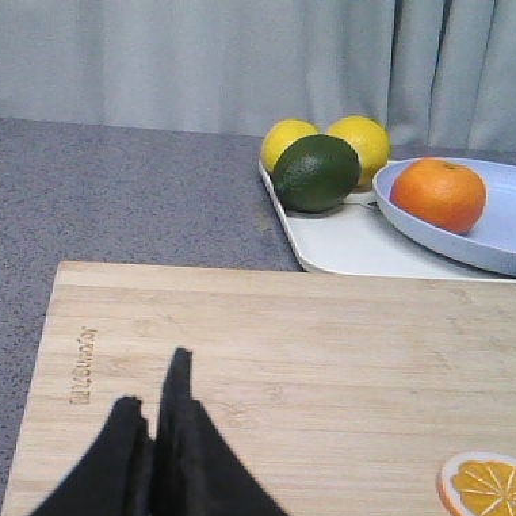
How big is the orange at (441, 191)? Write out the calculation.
Physical span ≈ 7.1 cm
Endpoints: (401, 173), (482, 210)
Span in pixels = sqrt((482 - 401)^2 + (210 - 173)^2) = 89 px
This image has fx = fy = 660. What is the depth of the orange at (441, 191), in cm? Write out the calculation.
Distance from the camera = focal length * physical span / span in pixels = 660 * 7.1 / 89 = 52.7 cm
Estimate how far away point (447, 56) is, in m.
0.772
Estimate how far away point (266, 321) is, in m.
0.413
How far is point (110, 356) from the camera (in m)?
0.369
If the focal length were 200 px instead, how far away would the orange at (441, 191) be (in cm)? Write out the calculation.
Distance from the camera = focal length * physical span / span in pixels = 200 * 7.1 / 89 = 16.0 cm
